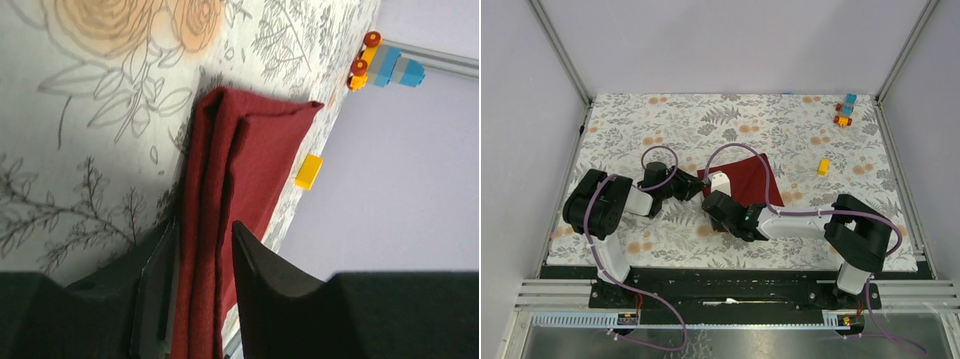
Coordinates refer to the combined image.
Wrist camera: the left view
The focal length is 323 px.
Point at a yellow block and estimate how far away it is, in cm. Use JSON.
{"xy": [309, 171], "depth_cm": 50.9}
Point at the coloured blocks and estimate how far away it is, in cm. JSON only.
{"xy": [386, 64], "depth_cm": 58.0}
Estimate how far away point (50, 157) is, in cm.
7.5
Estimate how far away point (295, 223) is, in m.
0.810
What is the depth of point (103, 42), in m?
0.076
